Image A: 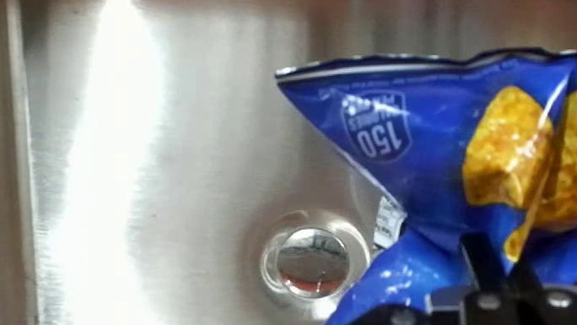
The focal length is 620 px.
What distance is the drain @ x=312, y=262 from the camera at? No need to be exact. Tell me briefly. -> About 0.35 metres from the camera.
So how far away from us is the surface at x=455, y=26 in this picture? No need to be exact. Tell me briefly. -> Roughly 0.32 metres.
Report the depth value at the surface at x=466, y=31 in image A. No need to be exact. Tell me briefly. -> Maybe 0.32 metres.
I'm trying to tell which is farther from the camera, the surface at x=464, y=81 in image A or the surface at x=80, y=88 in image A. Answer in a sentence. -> The surface at x=80, y=88 in image A is deeper.
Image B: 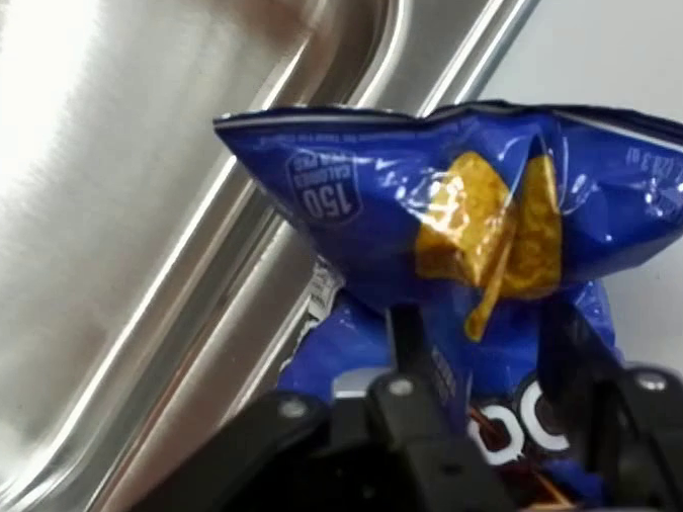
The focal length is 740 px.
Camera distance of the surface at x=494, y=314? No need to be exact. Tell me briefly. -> Approximately 0.21 metres.
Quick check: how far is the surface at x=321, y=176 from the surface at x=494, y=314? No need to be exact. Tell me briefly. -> Roughly 0.06 metres.
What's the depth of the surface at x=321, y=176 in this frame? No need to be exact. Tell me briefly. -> Roughly 0.18 metres from the viewpoint.
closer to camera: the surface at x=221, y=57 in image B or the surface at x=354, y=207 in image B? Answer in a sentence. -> I'd say the surface at x=354, y=207 in image B.
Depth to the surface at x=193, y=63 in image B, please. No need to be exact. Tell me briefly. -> Depth: 0.34 metres.
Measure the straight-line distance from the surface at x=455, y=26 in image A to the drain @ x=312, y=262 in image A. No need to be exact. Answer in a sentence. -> I'd say 0.15 metres.
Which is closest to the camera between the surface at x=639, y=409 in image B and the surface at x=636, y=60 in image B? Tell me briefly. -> the surface at x=639, y=409 in image B
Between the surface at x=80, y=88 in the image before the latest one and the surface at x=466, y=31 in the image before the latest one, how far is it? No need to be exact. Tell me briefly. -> roughly 0.21 metres
